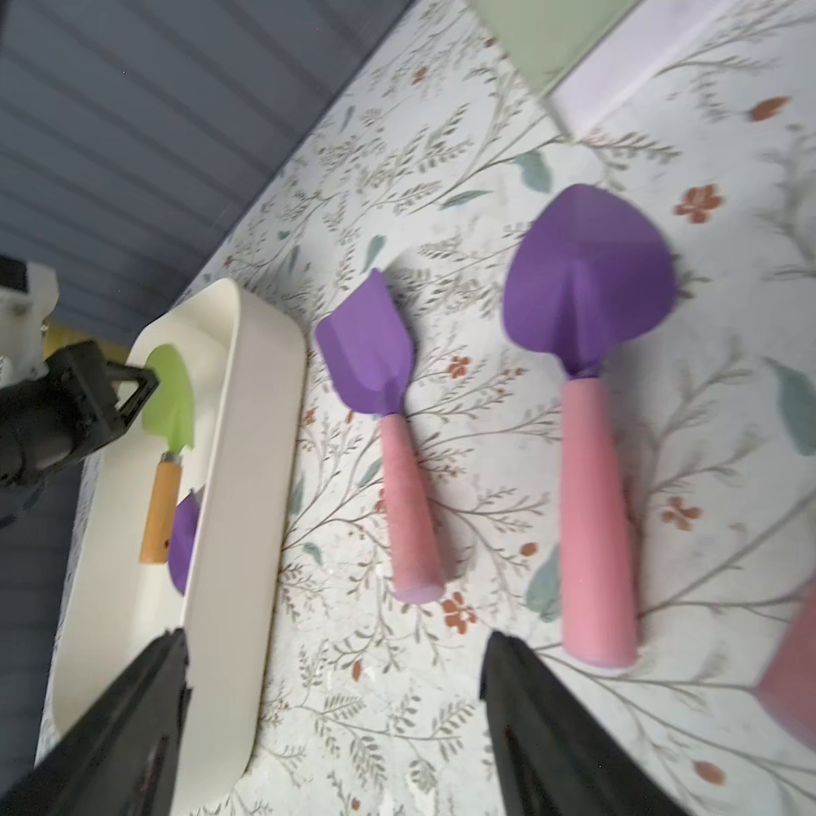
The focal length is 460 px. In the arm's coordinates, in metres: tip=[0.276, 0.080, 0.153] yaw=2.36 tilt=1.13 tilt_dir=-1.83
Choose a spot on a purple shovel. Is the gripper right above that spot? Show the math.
Purple shovel: pixel (362, 335)
Spot straight below the gripper: (579, 649)
Gap right in the picture ≈ -0.112 m
Gap up in the picture ≈ 0.183 m
Picture right, in the arm's axes = (cos(yaw), sin(yaw)) = (cos(2.36), sin(2.36)) = (-0.710, 0.704)
Picture up, in the arm's axes = (-sin(yaw), cos(yaw)) = (-0.704, -0.710)
Move = gap right × picture right + gap up × picture up = -0.112 × (-0.710, 0.704) + 0.183 × (-0.704, -0.710) = (-0.049, -0.209) m
New position = tip + move = (0.276, 0.080) + (-0.049, -0.209) = (0.227, -0.129) m
Distance to move = √((-0.049)² + (-0.209)²) = 0.215 m
Lined up (within 0.02 m)? 0.215 ≥ 0.02, so no
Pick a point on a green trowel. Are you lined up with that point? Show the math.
Green trowel: pixel (167, 412)
Spot straight below the gripper: (579, 649)
Gap right in the picture ≈ -0.295 m
Gap up in the picture ≈ 0.167 m
Picture right, in the arm's axes = (cos(yaw), sin(yaw)) = (cos(2.36), sin(2.36)) = (-0.710, 0.704)
Picture up, in the arm's axes = (-sin(yaw), cos(yaw)) = (-0.704, -0.710)
Move = gap right × picture right + gap up × picture up = -0.295 × (-0.710, 0.704) + 0.167 × (-0.704, -0.710) = (0.092, -0.326) m
New position = tip + move = (0.276, 0.080) + (0.092, -0.326) = (0.368, -0.246) m
Distance to move = √(0.092² + (-0.326)²) = 0.339 m
Lined up (within 0.02 m)? 0.339 ≥ 0.02, so no
